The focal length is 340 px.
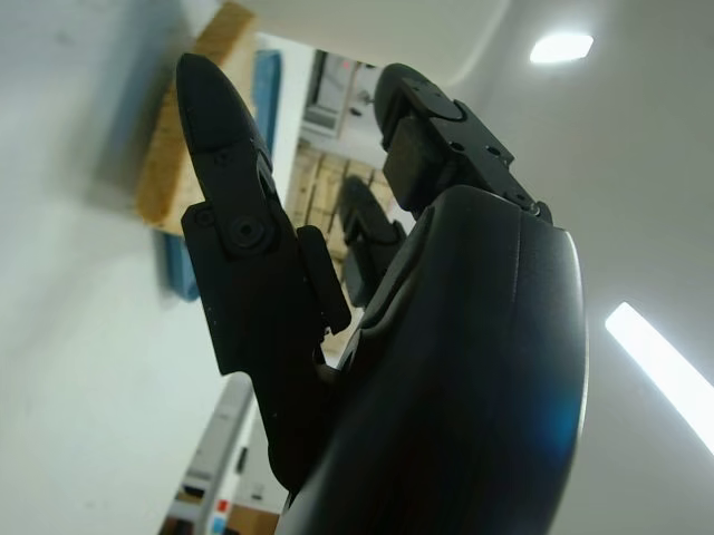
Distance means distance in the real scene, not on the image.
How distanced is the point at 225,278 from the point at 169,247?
0.205 metres

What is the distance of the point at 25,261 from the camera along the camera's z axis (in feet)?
0.443

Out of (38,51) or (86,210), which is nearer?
(38,51)

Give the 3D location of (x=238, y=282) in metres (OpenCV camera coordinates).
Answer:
(-0.024, 0.004, 0.074)

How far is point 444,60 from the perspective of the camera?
222mm

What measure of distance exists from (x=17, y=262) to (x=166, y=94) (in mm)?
110

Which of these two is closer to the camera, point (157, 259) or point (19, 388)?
point (19, 388)

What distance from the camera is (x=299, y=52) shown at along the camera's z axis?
1.676 feet

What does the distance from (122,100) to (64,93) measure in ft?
0.118

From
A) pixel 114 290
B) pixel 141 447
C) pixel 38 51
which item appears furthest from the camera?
pixel 141 447

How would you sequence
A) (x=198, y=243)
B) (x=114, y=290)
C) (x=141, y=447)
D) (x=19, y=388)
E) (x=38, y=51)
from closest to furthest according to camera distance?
(x=198, y=243)
(x=38, y=51)
(x=19, y=388)
(x=114, y=290)
(x=141, y=447)

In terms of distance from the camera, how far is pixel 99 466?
24.6cm

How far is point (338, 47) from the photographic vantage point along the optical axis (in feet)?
0.755

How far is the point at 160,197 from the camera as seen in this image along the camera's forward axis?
175 mm

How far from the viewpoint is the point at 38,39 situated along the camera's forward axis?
0.368 feet

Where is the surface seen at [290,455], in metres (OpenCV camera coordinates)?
(-0.012, 0.039, 0.069)

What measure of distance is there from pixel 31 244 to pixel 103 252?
1.81 inches

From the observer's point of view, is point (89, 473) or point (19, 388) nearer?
point (19, 388)

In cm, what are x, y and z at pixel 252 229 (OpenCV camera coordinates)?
(-2.2, -0.8, 7.7)

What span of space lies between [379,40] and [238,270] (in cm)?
21.2

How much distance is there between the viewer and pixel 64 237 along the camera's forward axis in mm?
153

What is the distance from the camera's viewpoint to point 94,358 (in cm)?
20.1

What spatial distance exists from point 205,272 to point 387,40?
21.4 cm
